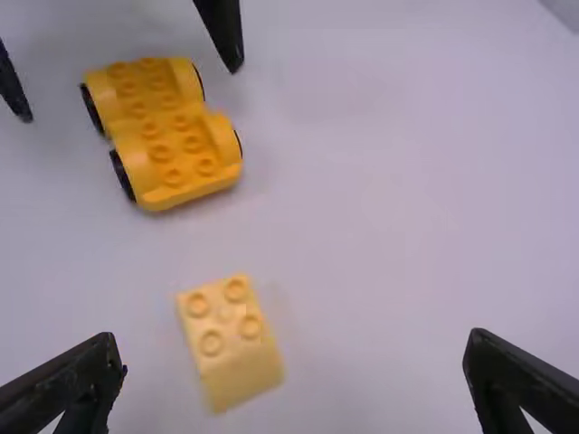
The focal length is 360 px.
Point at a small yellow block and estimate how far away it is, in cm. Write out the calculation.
Position in the image: (232, 343)
Opposite edges: (211, 284), (250, 397)
Span in pixels = √((250 − 211)² + (397 − 284)²) = 120 px
Actual span ≈ 4.8 cm
Depth = focal length × actual span ÷ span in pixels = 360 × 4.8 ÷ 120 = 14.4 cm
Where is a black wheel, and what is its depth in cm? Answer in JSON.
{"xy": [118, 165], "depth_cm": 16.5}
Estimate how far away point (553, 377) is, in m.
0.066
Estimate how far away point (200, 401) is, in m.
0.145
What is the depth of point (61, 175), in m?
0.183
